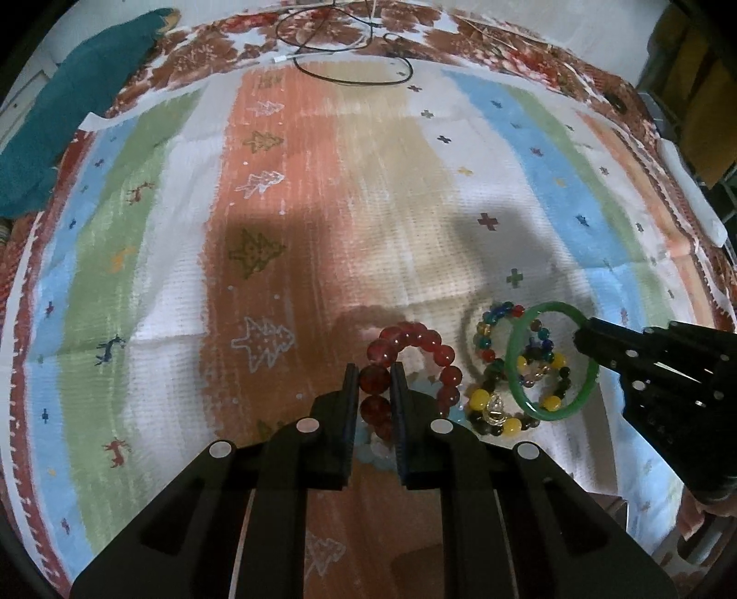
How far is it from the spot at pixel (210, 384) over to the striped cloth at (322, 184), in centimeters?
17.6
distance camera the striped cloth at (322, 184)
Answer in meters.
0.221
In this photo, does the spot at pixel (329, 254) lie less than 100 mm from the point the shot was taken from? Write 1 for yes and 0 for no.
0
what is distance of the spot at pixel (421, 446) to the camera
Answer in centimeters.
7.3
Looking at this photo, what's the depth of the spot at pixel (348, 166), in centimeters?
23.2
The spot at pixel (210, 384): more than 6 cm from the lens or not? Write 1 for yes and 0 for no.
1
